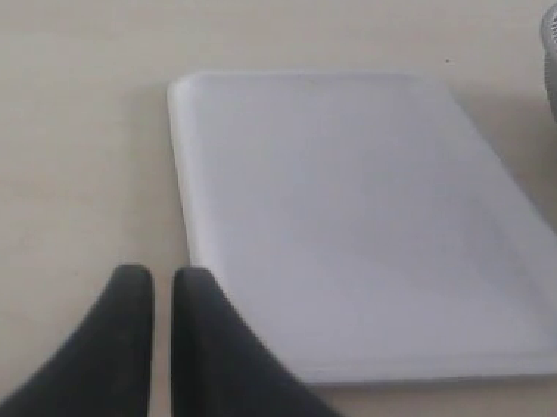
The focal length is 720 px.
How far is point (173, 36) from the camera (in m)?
0.579
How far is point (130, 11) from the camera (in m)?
0.615
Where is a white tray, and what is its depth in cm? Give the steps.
Location: (357, 220)
Edge pixels: (187, 230), (543, 219)
Apparent size = sqrt((543 - 187)**2 + (230 - 219)**2) = 356 px
Actual size ~ 19.9 cm
Distance = focal length * actual size / apparent size = 720 * 19.9 / 356 = 40.2 cm
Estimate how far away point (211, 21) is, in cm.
60.5
